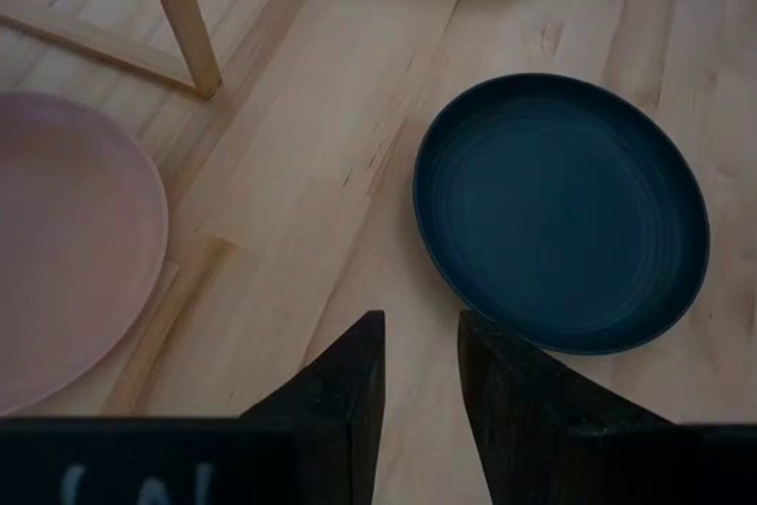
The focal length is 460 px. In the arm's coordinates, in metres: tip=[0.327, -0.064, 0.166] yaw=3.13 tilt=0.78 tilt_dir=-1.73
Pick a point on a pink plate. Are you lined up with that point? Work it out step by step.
Pink plate: at (52, 219)
Going straight down, the gripper lands at: (364, 408)
Offset right in the image ≈ -0.195 m
Offset up in the image ≈ 0.109 m
Image right, in the arm's axes = (cos(yaw), sin(yaw)) = (cos(3.13), sin(3.13)) = (-1.000, 0.012)
Image up, in the arm's axes = (-sin(yaw), cos(yaw)) = (-0.012, -1.000)
Move = offset right × image right + offset up × image up = -0.195 × (-1.000, 0.012) + 0.109 × (-0.012, -1.000) = (0.194, -0.111) m
Target = tip + move = (0.327, -0.064) + (0.194, -0.111) = (0.521, -0.175) m
Distance to move = √(0.194² + (-0.111)²) = 0.224 m
Lined up (within 0.02 m)? 0.224 ≥ 0.02, so no
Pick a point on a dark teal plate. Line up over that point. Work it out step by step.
Dark teal plate: at (562, 216)
Going straight down, the gripper lands at: (364, 408)
Offset right in the image ≈ 0.134 m
Offset up in the image ≈ 0.125 m
Image right, in the arm's axes = (cos(yaw), sin(yaw)) = (cos(3.13), sin(3.13)) = (-1.000, 0.012)
Image up, in the arm's axes = (-sin(yaw), cos(yaw)) = (-0.012, -1.000)
Move = offset right × image right + offset up × image up = 0.134 × (-1.000, 0.012) + 0.125 × (-0.012, -1.000) = (-0.136, -0.123) m
Target = tip + move = (0.327, -0.064) + (-0.136, -0.123) = (0.191, -0.187) m
Distance to move = √((-0.136)² + (-0.123)²) = 0.183 m
Lined up before the move (within 0.02 m)? 0.183 ≥ 0.02, so no
